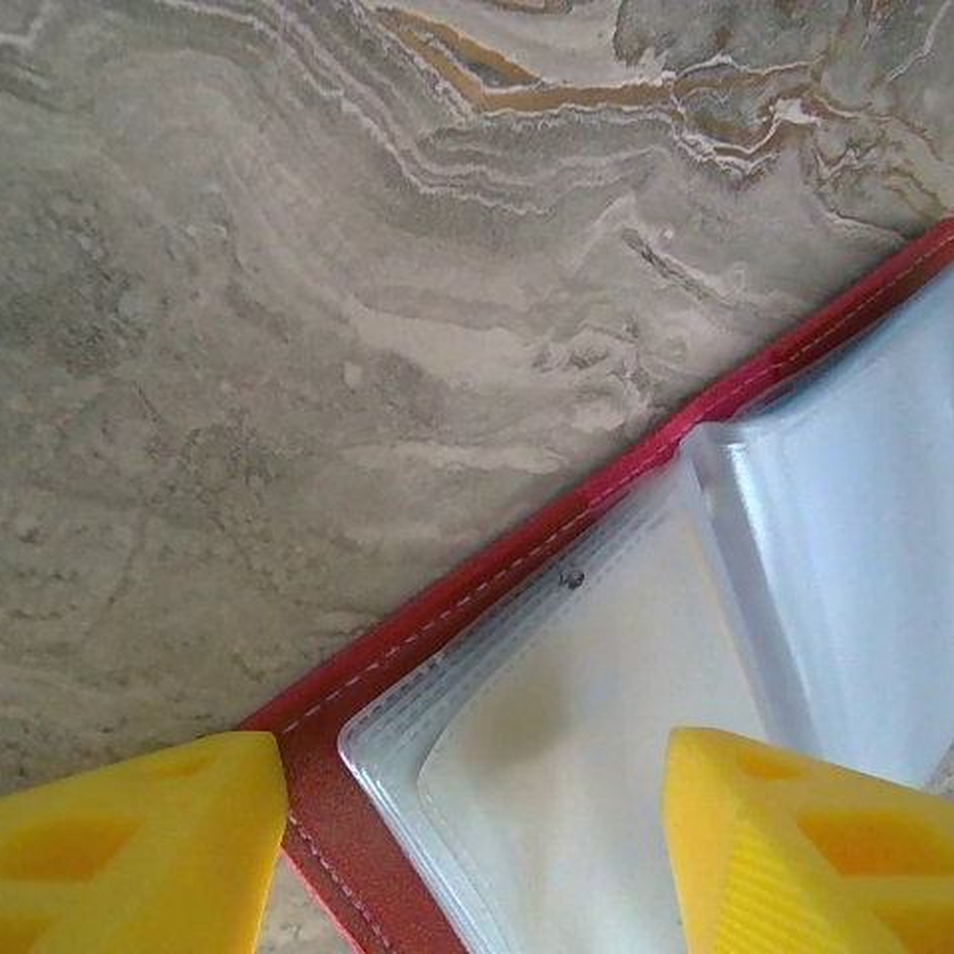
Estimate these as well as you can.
Prompt: Report fingertip-to-red card holder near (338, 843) range.
Response: 2.3 centimeters away.

